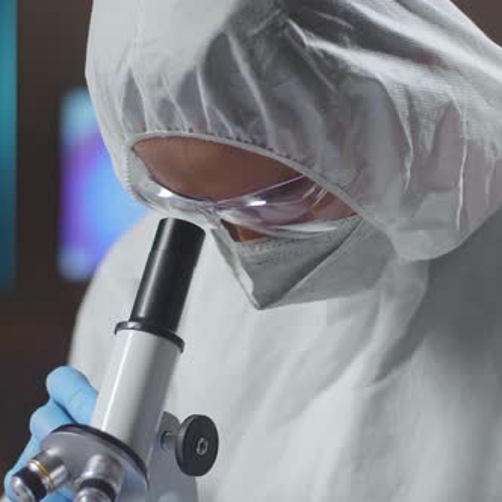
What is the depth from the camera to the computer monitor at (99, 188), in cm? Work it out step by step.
Opposite edges: (82, 87), (79, 282)
Physical span across the line of sight ≈ 28.7 cm
Span in pixels = √((82 − 79)² + (282 − 87)²) = 195 px
Focal length ≈ 1930 px
Distance = focal length × physical span ÷ span in pixels = 1930 × 28.7 ÷ 195 = 284.1 cm
